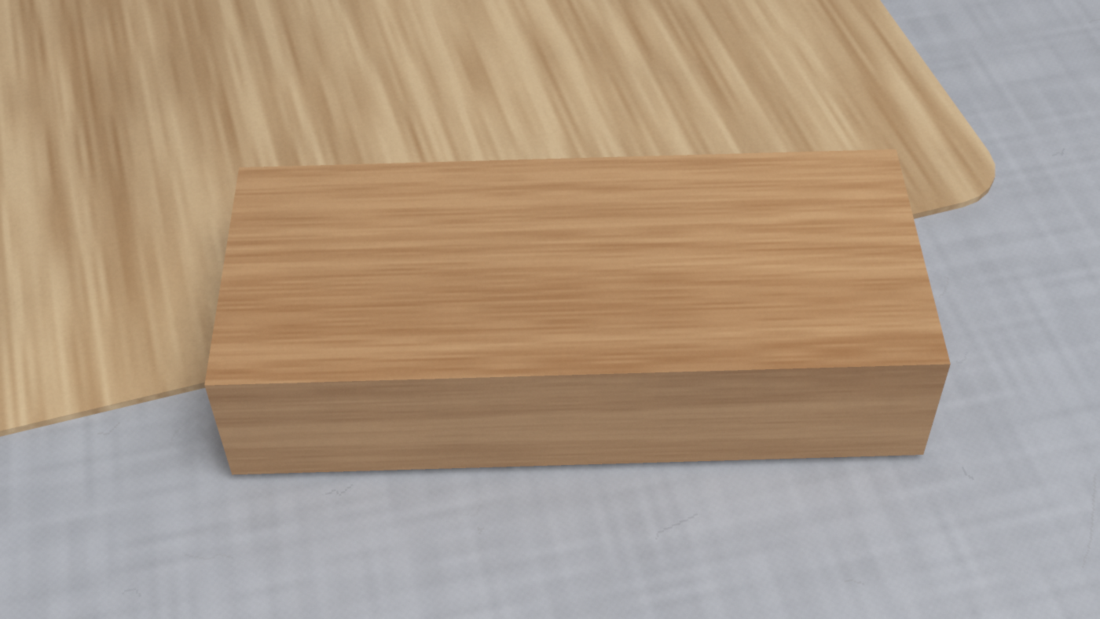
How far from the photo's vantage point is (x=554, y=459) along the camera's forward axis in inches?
9.88

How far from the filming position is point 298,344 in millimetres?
239

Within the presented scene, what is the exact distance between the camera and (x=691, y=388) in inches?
9.33

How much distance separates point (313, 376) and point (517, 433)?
0.035m

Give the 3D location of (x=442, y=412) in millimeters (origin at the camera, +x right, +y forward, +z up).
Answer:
(-17, 240, -16)

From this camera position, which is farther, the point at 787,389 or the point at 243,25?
the point at 243,25

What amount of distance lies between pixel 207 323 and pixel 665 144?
9.7cm

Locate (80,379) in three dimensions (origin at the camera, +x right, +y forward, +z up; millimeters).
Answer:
(-83, 266, -12)

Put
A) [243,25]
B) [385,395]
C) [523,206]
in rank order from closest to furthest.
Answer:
[385,395] → [523,206] → [243,25]

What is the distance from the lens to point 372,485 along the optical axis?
0.827 feet

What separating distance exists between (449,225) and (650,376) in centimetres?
4.6

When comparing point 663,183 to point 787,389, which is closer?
point 787,389

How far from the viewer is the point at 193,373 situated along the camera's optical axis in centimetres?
26.6

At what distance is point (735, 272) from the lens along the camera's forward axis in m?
0.247

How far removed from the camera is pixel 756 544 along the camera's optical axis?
243mm

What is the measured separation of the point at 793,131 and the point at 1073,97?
6.0cm

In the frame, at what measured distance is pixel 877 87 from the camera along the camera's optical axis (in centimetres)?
31.3

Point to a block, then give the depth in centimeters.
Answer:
(573, 313), 24.2 centimeters
